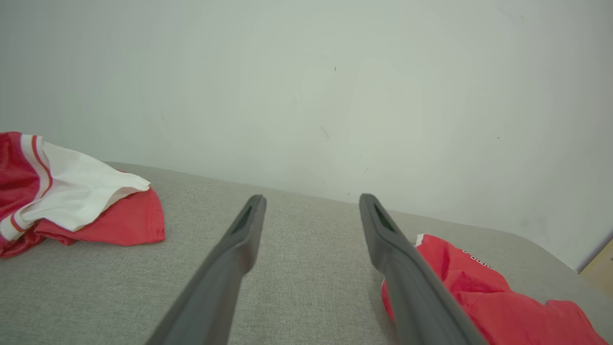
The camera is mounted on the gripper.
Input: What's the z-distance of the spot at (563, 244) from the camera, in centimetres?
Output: ~95.5 cm.
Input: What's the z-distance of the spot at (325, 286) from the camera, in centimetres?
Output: ~24.5 cm.
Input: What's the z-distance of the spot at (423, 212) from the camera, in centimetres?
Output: ~79.7 cm.
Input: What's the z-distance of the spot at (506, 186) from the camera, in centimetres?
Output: ~79.1 cm.
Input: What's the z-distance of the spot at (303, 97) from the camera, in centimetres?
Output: ~61.3 cm.
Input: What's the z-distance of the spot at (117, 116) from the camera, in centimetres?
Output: ~58.5 cm.
